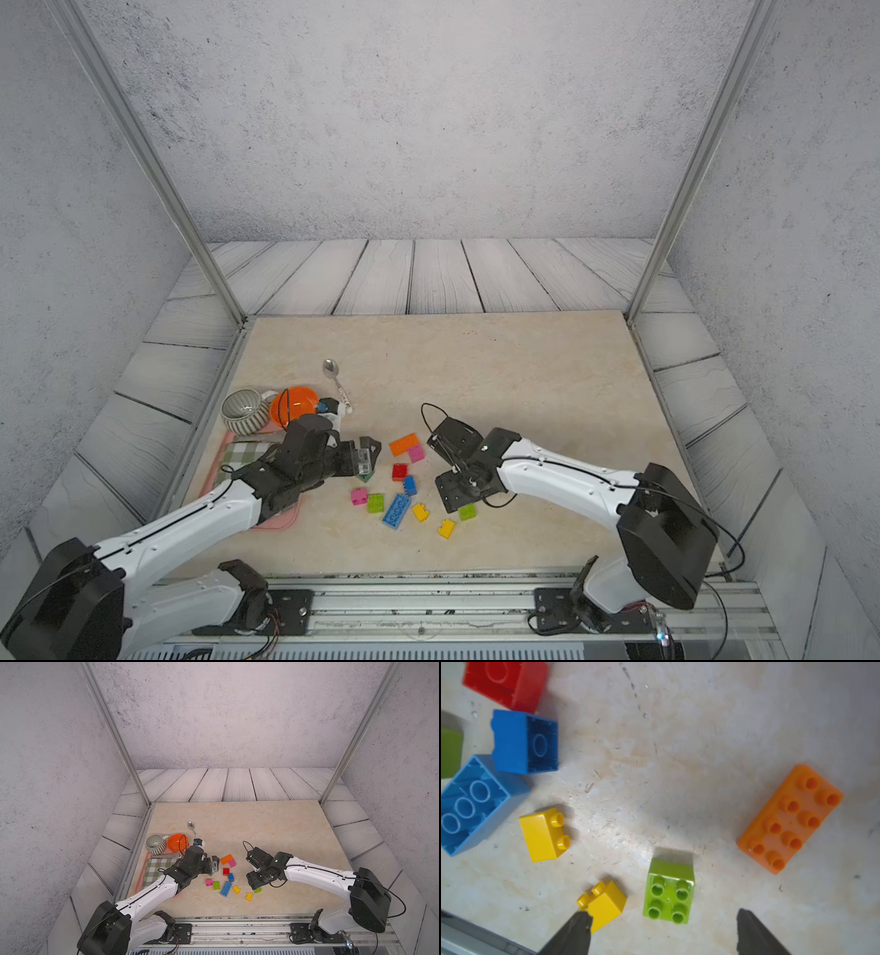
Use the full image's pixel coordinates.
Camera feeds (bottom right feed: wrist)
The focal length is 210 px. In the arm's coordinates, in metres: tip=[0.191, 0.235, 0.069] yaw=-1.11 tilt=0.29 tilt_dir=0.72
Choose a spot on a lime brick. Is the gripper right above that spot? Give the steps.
Lime brick: pixel (668, 890)
Where the gripper would land: (671, 863)
Offset right in the image ≈ -0.001 m
Offset up in the image ≈ -0.014 m
Image right, in the arm's axes = (cos(yaw), sin(yaw)) = (cos(-1.11), sin(-1.11)) = (0.445, -0.896)
Image up, in the arm's axes = (-sin(yaw), cos(yaw)) = (0.896, 0.445)
Move = offset right × image right + offset up × image up = -0.001 × (0.445, -0.896) + (-0.014) × (0.896, 0.445) = (-0.013, -0.005) m
Target = tip + move = (0.191, 0.235) + (-0.013, -0.005) = (0.178, 0.230) m
Distance to move = √((-0.013)² + (-0.005)²) = 0.014 m
Lined up (within 0.02 m)? 0.014 < 0.02, so yes
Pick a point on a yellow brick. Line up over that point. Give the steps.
Yellow brick: pixel (603, 904)
Where the gripper would land: (671, 863)
Offset right in the image ≈ -0.048 m
Offset up in the image ≈ -0.030 m
Image right, in the arm's axes = (cos(yaw), sin(yaw)) = (cos(-1.11), sin(-1.11)) = (0.445, -0.896)
Image up, in the arm's axes = (-sin(yaw), cos(yaw)) = (0.896, 0.445)
Move = offset right × image right + offset up × image up = -0.048 × (0.445, -0.896) + (-0.030) × (0.896, 0.445) = (-0.048, 0.030) m
Target = tip + move = (0.191, 0.235) + (-0.048, 0.030) = (0.143, 0.265) m
Distance to move = √((-0.048)² + 0.030²) = 0.057 m
Already lined up (within 0.02 m)? 0.057 ≥ 0.02, so no
